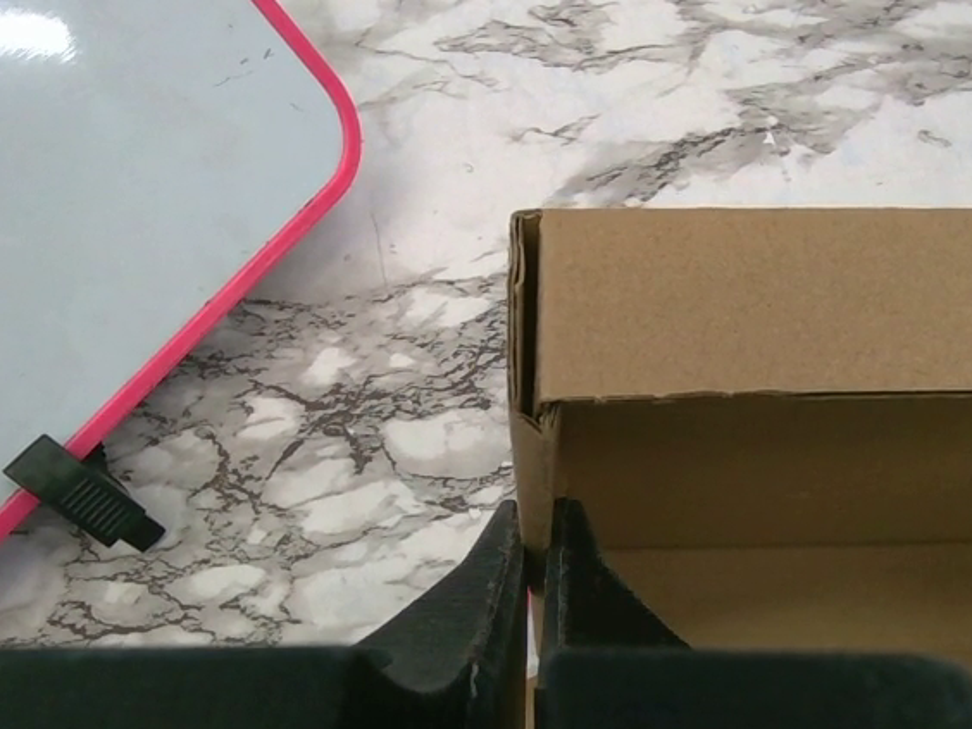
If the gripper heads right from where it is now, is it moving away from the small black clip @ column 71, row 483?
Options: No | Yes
Yes
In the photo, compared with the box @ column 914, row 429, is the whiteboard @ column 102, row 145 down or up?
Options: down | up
up
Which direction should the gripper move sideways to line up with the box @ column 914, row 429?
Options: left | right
right
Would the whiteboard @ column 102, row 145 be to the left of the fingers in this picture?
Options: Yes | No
Yes
